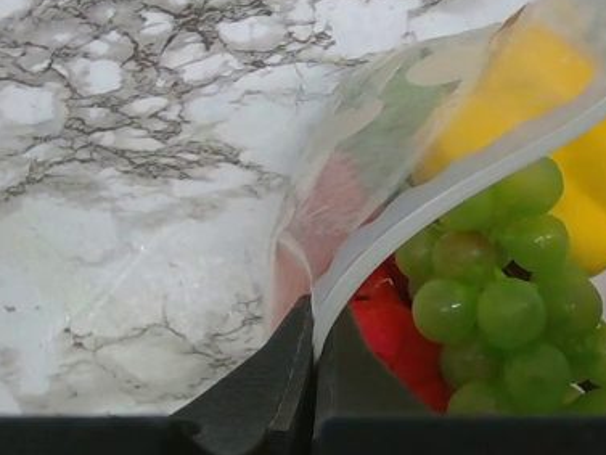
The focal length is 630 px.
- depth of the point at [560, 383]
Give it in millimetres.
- Around 164 mm.
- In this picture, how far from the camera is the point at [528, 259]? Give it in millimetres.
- Estimated at 180 mm.
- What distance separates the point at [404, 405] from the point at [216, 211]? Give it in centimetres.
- Somewhere around 28.9 cm.
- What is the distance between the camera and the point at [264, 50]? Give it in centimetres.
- Around 37.8 cm.
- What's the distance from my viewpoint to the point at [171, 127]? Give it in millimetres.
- Roughly 370 mm from the viewpoint.
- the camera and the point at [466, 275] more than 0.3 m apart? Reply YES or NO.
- NO
